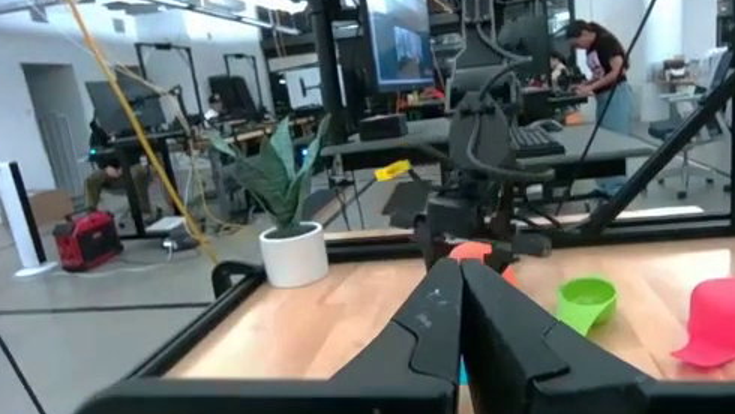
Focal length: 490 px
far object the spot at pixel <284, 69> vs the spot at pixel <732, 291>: the spot at pixel <284, 69>
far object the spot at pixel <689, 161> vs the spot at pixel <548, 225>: the spot at pixel <689, 161>
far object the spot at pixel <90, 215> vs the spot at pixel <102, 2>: the spot at pixel <102, 2>
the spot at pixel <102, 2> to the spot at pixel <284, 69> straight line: 1.99 meters
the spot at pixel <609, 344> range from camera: 0.46 meters
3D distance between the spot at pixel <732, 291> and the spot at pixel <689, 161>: 3.81 meters
